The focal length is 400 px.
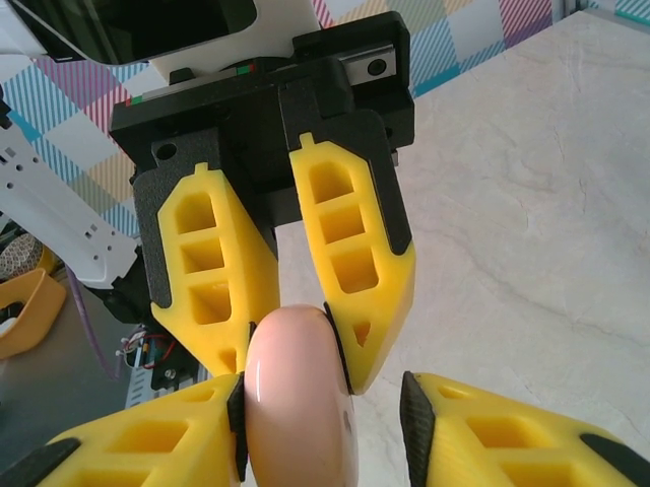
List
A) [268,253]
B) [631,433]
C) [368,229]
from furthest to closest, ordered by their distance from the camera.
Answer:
[631,433] > [268,253] > [368,229]

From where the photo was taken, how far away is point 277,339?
0.084 m

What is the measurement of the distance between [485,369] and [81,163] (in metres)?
0.741

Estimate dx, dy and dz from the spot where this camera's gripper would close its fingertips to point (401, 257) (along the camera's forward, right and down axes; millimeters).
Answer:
(3, 18, -32)

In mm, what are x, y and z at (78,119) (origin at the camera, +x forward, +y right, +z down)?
(674, -411, -214)

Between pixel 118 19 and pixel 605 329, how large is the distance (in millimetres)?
397

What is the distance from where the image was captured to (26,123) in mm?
664

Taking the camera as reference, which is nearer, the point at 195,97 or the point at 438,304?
the point at 195,97

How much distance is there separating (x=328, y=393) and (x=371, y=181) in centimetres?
5.1

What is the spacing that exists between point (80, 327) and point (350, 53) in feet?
2.509

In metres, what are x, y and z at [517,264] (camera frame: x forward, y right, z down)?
(0.409, 0.203, 0.020)

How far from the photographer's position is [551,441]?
6.0 cm

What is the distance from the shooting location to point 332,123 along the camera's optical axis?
10.4 centimetres

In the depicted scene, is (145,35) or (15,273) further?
(15,273)

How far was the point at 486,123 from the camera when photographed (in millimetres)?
567

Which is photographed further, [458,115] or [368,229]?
[458,115]

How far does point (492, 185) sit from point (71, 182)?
2.388 feet

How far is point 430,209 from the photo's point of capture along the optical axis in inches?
20.11

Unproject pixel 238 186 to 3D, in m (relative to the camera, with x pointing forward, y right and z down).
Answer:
(0.115, -0.024, -0.017)

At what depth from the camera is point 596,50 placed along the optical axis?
0.560 meters

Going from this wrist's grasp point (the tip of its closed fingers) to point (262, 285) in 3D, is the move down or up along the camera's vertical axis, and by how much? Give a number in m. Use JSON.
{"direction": "up", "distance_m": 0.024}

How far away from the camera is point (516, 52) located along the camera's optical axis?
64.2 cm

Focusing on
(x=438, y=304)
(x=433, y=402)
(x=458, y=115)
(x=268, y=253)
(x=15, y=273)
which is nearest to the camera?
(x=433, y=402)

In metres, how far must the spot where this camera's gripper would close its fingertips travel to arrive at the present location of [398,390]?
0.317

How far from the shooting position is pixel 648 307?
33.0 cm

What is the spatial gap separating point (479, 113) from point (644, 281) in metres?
0.336

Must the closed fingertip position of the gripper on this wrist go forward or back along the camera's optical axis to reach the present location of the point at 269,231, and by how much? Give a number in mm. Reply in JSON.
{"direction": "forward", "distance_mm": 44}
